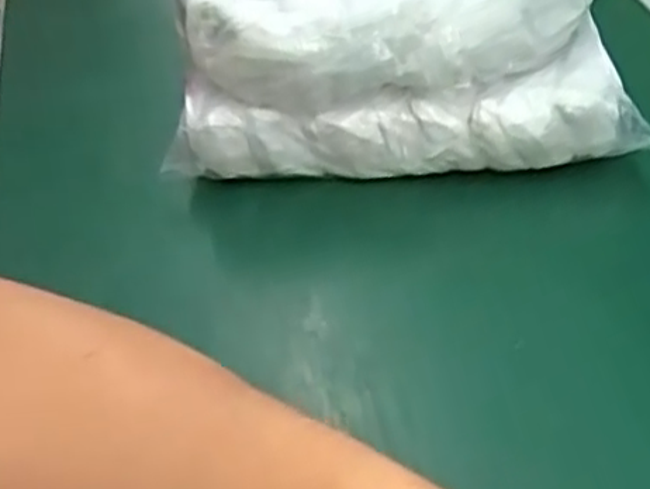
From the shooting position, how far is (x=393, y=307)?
392 mm

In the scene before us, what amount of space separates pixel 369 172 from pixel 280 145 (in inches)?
1.79

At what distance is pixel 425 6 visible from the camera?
0.393m

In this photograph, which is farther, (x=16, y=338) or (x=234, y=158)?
(x=234, y=158)

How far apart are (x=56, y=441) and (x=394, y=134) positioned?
224 millimetres

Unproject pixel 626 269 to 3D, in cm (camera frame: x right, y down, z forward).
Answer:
(13.6, 1.2, 39.3)

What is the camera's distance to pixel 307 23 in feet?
1.320

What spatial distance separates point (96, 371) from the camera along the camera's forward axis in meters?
0.274

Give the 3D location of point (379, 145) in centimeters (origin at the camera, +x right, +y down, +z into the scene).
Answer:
(2.6, -4.7, 42.7)

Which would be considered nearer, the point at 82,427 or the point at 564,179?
the point at 82,427

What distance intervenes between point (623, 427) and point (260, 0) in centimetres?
26.5

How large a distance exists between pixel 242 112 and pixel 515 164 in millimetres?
134

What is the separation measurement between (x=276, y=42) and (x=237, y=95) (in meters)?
0.038

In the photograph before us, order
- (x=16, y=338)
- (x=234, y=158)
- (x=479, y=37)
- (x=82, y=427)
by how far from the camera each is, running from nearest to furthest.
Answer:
(x=82, y=427)
(x=16, y=338)
(x=479, y=37)
(x=234, y=158)

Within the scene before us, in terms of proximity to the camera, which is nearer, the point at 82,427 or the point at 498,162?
the point at 82,427

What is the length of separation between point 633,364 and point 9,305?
0.889ft

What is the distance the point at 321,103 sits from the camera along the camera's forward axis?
416mm

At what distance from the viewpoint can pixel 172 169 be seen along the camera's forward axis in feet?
1.450

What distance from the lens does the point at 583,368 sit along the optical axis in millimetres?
409

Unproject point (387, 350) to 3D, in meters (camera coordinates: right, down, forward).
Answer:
(0.027, 0.045, 0.391)

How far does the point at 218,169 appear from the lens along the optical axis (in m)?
0.443

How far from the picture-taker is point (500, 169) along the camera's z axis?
17.05 inches

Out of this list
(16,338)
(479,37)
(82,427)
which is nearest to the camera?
(82,427)
